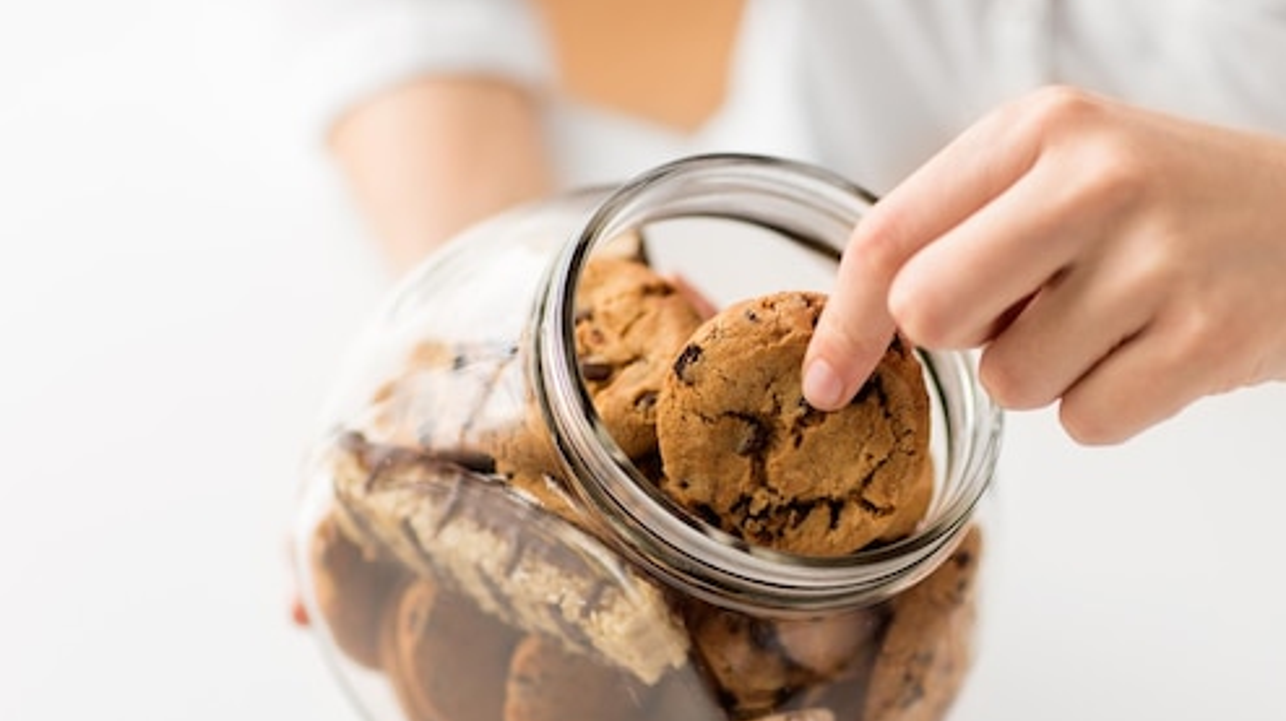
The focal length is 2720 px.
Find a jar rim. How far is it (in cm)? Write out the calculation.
Pixel: (646, 503)
Opposite edges: (615, 191), (870, 602)
Span in the image = √((870 - 615)² + (602 - 191)²) = 484 px
Real span ≈ 10.4 cm
Depth = focal length × real span / span in the image = 2720 × 10.4 / 484 = 58.4 cm
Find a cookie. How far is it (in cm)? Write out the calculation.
Pixel: (503, 555)
Opposite edges: (329, 462), (688, 657)
Span in the image = √((688 - 329)² + (657 - 462)²) = 409 px
Real span ≈ 9.0 cm
Depth = focal length × real span / span in the image = 2720 × 9.0 / 409 = 59.9 cm
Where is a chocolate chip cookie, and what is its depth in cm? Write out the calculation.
Pixel: (790, 438)
Opposite edges: (670, 370), (925, 508)
Span in the image = √((925 - 670)² + (508 - 370)²) = 290 px
Real span ≈ 6.2 cm
Depth = focal length × real span / span in the image = 2720 × 6.2 / 290 = 58.2 cm
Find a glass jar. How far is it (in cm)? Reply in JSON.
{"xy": [607, 573], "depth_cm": 59.1}
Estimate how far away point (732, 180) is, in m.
0.63
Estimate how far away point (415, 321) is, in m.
0.66
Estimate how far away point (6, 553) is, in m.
0.77
